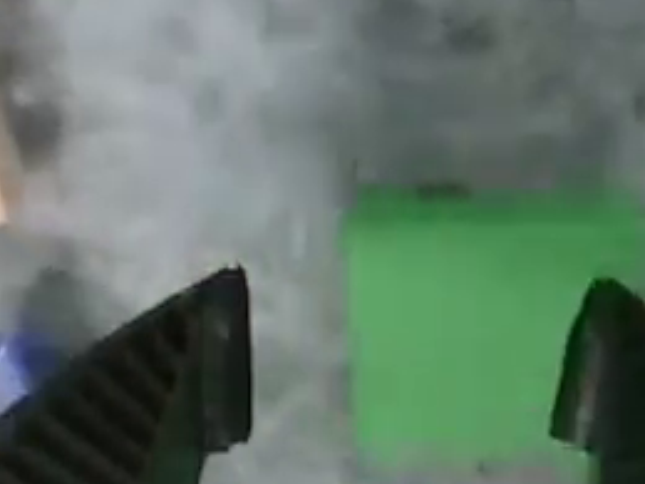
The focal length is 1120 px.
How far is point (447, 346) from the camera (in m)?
0.13
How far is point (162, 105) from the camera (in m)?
0.13
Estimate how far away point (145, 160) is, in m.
0.13
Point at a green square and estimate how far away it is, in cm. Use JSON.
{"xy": [497, 316], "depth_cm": 12.9}
